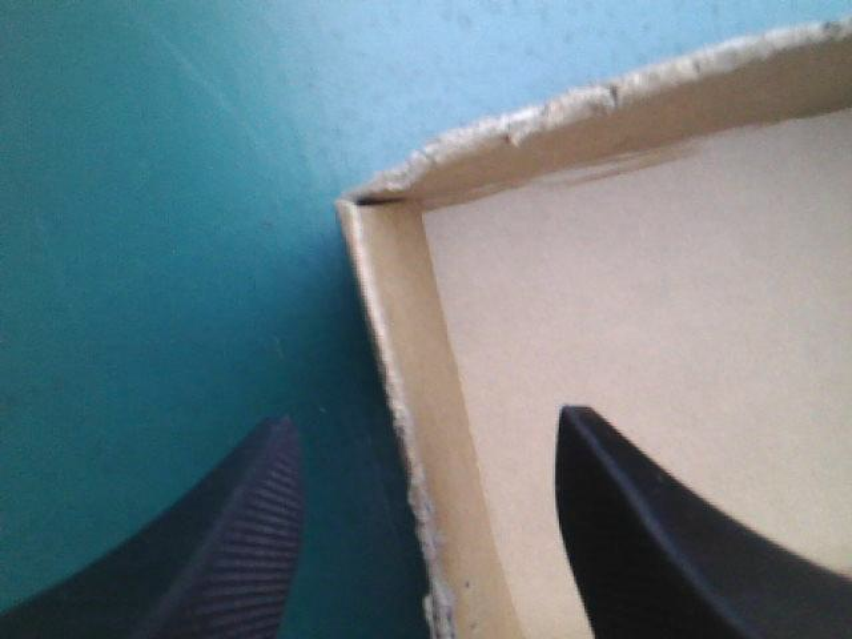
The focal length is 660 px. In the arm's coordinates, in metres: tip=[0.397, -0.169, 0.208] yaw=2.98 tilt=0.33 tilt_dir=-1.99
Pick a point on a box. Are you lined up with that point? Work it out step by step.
Box: pixel (626, 246)
Where the gripper would land: (397, 359)
Offset right in the picture: about 0.082 m
Offset up in the picture: about 0.039 m
Picture right, in the arm's axes = (cos(yaw), sin(yaw)) = (cos(2.98), sin(2.98)) = (-0.987, 0.161)
Picture up, in the arm's axes = (-sin(yaw), cos(yaw)) = (-0.161, -0.987)
Move = offset right * picture right + offset up * picture up = 0.082 * (-0.987, 0.161) + 0.039 * (-0.161, -0.987) = (-0.087, -0.025) m
New position = tip + move = (0.397, -0.169) + (-0.087, -0.025) = (0.310, -0.194) m
Length of the move = sqrt((-0.087)^2 + (-0.025)^2) = 0.091 m
Lined up (within 0.02 m)? 0.091 >= 0.02, so no
